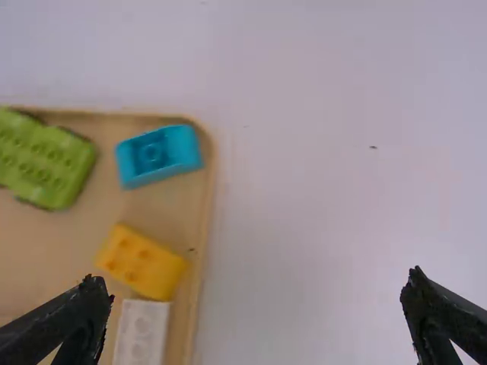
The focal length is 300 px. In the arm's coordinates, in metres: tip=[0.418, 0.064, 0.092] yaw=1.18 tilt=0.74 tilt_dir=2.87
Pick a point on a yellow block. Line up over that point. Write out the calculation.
Yellow block: pixel (131, 256)
Going straight down, the gripper lands at: (269, 280)
Gap right in the picture: about -0.094 m
Gap up in the picture: about 0.016 m
Picture right, in the arm's axes = (cos(yaw), sin(yaw)) = (cos(1.18), sin(1.18)) = (0.381, 0.925)
Picture up, in the arm's axes = (-sin(yaw), cos(yaw)) = (-0.925, 0.381)
Move = gap right * picture right + gap up * picture up = -0.094 * (0.381, 0.925) + 0.016 * (-0.925, 0.381) = (-0.051, -0.081) m
Target = tip + move = (0.418, 0.064) + (-0.051, -0.081) = (0.367, -0.017) m
Distance to move = sqrt((-0.051)^2 + (-0.081)^2) = 0.096 m
Lined up already (within 0.02 m)? 0.096 >= 0.02, so no
